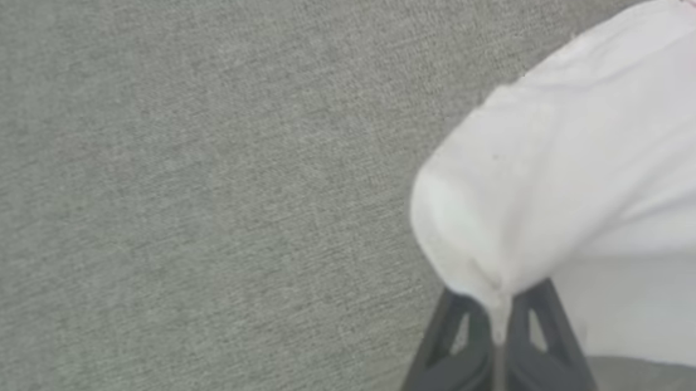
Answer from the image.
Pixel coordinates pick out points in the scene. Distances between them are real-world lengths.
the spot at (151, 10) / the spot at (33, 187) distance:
7.3 cm
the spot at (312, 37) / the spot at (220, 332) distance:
10.2 cm
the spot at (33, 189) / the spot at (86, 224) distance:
2.4 cm
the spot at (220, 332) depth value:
20.0 cm
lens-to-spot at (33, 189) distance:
23.5 cm
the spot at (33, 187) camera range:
23.5 cm
